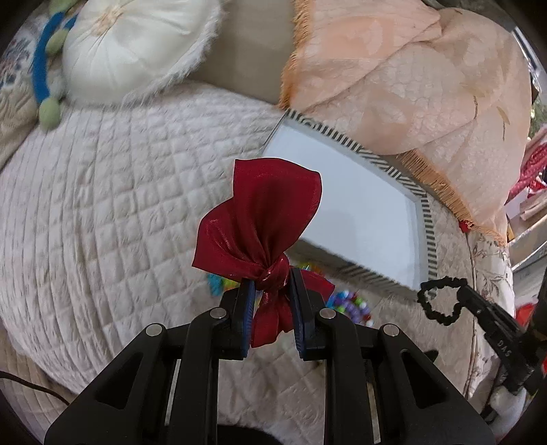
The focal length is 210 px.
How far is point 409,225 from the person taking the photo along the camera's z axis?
338mm

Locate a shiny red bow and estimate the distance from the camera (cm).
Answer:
[263, 212], 10.1 cm

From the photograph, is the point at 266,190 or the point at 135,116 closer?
the point at 266,190

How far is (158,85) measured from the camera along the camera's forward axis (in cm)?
26.3

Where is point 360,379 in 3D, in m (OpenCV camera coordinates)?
(0.025, 0.044, 0.044)

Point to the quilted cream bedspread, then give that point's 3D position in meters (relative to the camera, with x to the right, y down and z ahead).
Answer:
(103, 205), at (-0.205, -0.023, 0.198)

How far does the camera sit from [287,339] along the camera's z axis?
195 mm

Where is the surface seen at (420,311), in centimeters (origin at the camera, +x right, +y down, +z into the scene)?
(24.6, 14.2, 26.1)

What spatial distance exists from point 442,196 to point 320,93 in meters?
0.408

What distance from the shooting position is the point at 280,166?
0.324ft

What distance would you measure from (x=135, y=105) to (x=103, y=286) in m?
0.313

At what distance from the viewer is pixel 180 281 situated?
193mm

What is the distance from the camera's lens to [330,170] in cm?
32.6

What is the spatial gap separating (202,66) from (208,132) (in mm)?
232

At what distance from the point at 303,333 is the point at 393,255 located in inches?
11.24

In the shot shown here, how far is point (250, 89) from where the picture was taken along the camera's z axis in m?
0.400

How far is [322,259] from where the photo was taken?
237 mm

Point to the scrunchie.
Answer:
(441, 301)

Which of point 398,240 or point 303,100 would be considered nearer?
point 398,240

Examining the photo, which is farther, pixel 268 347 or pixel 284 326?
pixel 268 347
